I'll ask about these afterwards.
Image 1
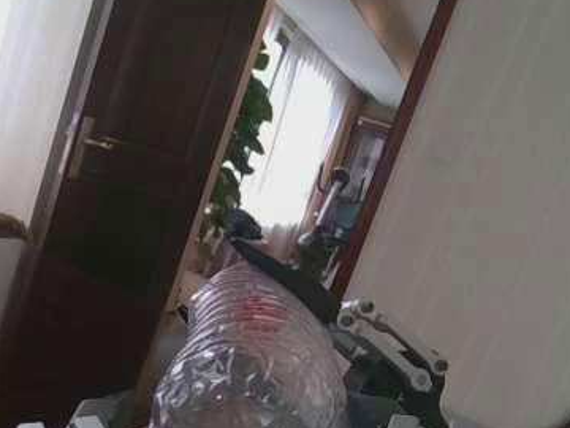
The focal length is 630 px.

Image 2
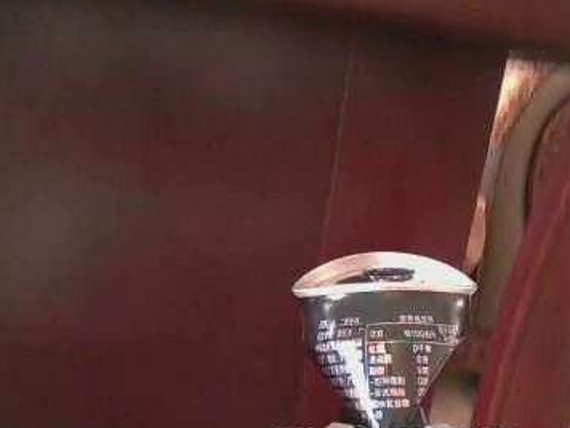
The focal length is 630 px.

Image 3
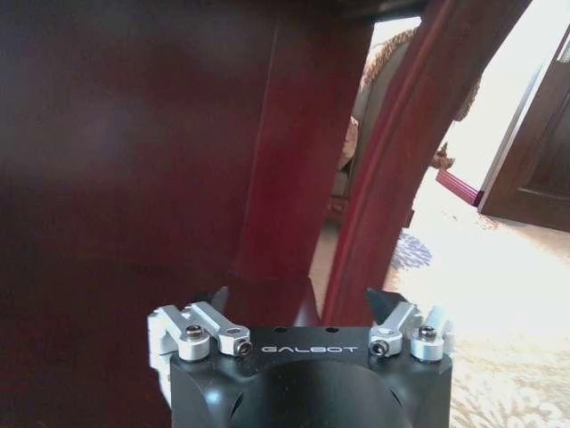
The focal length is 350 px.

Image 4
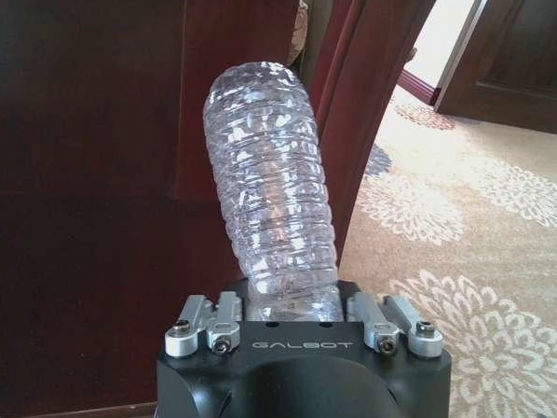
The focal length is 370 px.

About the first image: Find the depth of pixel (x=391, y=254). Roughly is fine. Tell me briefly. It's roughly 8 feet from the lens.
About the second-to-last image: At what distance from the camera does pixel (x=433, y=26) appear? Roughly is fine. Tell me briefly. I'd estimate 1 foot.
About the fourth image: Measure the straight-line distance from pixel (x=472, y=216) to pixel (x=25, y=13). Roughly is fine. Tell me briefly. That's roughly 4 feet.
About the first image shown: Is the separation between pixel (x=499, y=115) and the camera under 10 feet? yes
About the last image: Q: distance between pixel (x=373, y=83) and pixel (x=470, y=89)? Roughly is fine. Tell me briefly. roughly 6 feet
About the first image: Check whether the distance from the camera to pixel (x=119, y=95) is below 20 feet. yes
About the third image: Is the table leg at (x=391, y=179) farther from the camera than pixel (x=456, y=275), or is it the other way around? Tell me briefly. That's pixel (x=456, y=275).
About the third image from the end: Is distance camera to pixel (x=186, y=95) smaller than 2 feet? no
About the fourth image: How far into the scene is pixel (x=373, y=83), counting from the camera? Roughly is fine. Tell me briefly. It's roughly 1 foot from the lens.
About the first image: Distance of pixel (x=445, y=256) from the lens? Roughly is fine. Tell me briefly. Around 8 feet.
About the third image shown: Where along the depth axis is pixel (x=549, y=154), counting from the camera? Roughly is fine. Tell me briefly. 5 feet from the camera.
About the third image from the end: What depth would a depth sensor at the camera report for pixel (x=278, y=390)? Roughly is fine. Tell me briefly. About 3 feet.
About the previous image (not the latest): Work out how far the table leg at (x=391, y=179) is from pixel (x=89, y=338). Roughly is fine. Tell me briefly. ~2 feet
